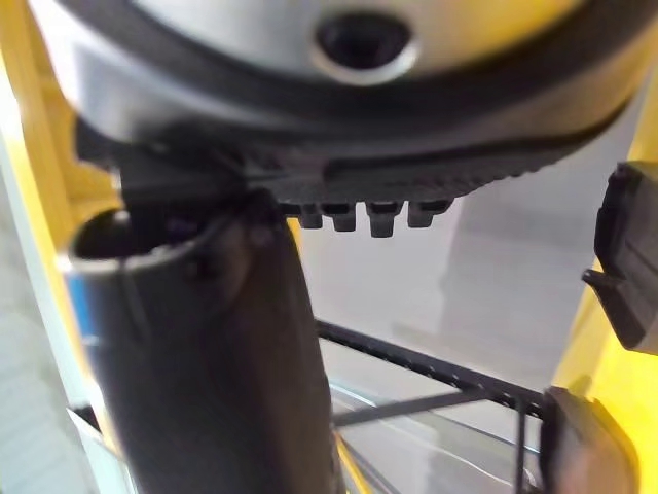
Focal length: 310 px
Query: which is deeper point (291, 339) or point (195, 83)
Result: point (291, 339)
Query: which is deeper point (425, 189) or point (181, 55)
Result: point (425, 189)
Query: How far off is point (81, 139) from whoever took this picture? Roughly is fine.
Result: 2 inches
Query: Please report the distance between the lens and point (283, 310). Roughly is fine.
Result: 3 inches
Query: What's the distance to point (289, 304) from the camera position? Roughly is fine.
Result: 3 inches
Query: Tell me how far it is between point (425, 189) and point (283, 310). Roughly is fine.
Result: 2 inches
